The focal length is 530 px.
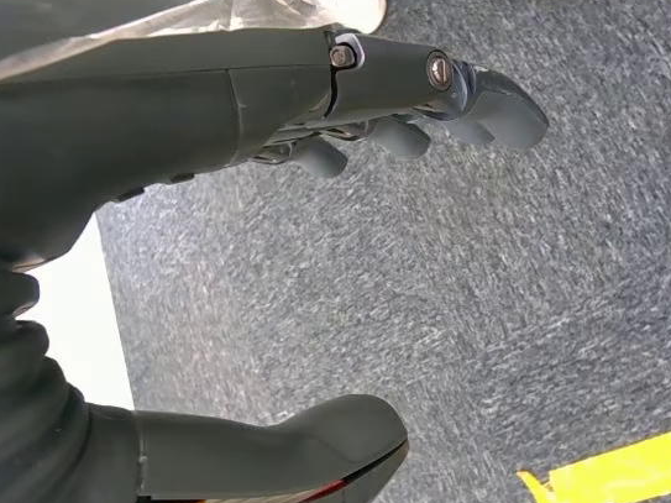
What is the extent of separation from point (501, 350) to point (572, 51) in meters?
0.405

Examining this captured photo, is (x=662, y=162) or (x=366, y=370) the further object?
(x=366, y=370)

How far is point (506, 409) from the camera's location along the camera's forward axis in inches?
27.85

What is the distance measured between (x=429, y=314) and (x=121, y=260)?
1.202 metres

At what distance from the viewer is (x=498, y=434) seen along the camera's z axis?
0.715 meters

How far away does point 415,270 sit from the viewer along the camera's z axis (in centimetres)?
83.5

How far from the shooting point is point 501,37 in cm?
72.9

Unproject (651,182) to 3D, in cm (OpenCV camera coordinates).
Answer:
(36.2, -8.0, 57.2)

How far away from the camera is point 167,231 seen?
58.56 inches

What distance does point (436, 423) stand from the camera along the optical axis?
2.611 feet

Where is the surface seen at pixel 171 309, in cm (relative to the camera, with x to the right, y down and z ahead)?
(-42.8, 15.5, 146.4)

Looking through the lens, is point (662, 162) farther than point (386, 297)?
No

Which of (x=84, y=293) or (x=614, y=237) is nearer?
(x=614, y=237)

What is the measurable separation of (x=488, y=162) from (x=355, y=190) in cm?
27.5

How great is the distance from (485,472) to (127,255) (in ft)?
4.267

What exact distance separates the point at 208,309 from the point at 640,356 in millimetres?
991

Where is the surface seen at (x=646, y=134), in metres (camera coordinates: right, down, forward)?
(0.360, -0.137, 0.579)

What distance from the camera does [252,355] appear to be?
1172 mm

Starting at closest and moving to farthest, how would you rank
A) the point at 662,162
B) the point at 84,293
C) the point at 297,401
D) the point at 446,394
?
the point at 662,162
the point at 446,394
the point at 297,401
the point at 84,293

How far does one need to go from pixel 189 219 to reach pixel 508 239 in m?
0.918

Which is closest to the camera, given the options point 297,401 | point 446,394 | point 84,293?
point 446,394

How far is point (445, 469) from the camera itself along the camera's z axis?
78.2 cm

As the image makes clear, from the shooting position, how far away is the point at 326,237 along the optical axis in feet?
3.279
